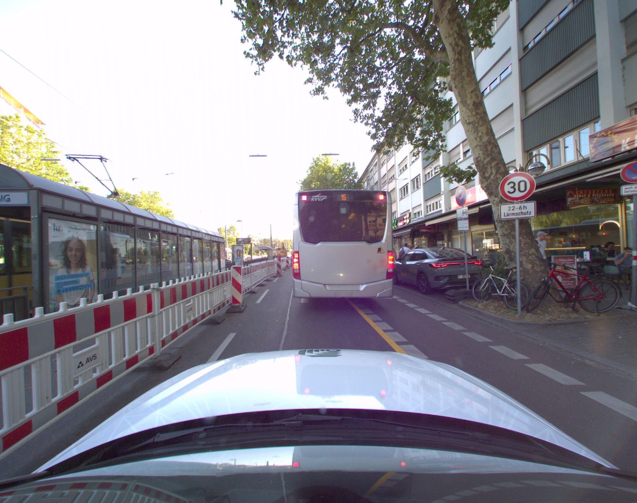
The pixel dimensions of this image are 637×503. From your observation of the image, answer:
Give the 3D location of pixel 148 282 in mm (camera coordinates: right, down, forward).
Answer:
(-2235, 403, 3389)

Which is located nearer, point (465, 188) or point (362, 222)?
point (362, 222)

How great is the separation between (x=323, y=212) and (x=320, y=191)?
1.78 feet

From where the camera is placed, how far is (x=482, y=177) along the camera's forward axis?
595 cm

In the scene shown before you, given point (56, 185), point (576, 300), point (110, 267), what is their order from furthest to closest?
point (576, 300) > point (56, 185) > point (110, 267)

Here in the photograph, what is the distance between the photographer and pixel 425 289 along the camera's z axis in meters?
8.93

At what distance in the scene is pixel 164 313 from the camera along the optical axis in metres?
3.81

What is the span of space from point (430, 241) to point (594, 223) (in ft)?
32.1

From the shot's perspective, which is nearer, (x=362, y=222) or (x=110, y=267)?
(x=110, y=267)

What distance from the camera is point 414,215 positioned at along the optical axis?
86.5 ft

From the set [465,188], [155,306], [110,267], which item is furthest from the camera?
[465,188]

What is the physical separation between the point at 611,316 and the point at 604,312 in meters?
0.26

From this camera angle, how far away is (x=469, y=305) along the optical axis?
662cm

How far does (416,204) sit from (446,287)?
18.6 m

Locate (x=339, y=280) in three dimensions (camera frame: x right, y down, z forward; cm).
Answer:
(52, 70, 641)

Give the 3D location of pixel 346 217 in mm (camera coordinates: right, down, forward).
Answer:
(690, -814, 6353)

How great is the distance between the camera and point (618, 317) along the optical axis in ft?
16.4

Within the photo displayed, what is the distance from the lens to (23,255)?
6.40 m

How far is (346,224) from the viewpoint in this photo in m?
6.36

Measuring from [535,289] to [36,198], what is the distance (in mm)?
9794

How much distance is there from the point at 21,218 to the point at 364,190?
794 cm

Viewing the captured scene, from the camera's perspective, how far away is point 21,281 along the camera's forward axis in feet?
20.5

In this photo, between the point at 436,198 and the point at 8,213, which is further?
the point at 436,198
